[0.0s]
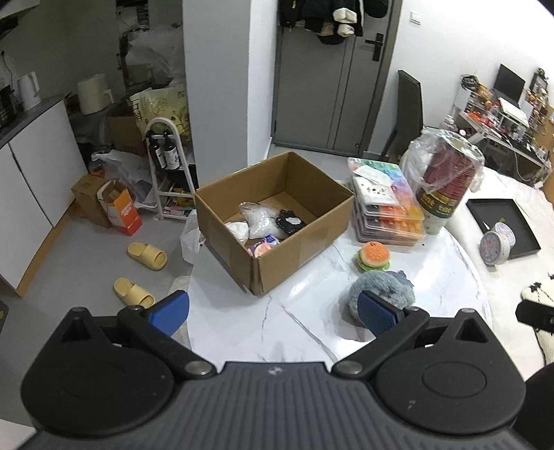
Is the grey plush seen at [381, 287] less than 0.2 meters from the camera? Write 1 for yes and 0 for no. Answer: 0
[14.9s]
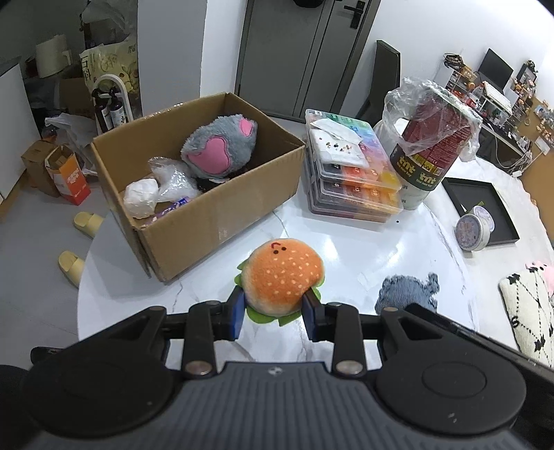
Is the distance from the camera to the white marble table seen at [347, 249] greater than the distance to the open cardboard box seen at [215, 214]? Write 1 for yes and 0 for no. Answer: 1
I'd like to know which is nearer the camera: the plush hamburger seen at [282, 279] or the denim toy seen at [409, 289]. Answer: the plush hamburger
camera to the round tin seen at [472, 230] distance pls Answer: ~0.703 meters
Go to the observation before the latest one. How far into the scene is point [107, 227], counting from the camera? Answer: ~1.282 meters
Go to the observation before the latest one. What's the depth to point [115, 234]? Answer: ~1.276 meters
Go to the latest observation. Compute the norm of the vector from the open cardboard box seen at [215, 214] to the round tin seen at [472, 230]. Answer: ~0.886 meters
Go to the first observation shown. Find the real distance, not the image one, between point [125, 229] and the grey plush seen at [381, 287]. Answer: ~1.332 meters
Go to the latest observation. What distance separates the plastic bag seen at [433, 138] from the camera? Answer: ~0.275 meters
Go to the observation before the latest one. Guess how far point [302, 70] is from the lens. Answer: ~1.516 meters
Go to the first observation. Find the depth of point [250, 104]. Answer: ~0.923 meters
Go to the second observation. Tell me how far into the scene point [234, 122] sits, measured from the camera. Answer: ~0.281 meters
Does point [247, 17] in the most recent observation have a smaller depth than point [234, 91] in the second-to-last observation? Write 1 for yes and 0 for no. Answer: 0
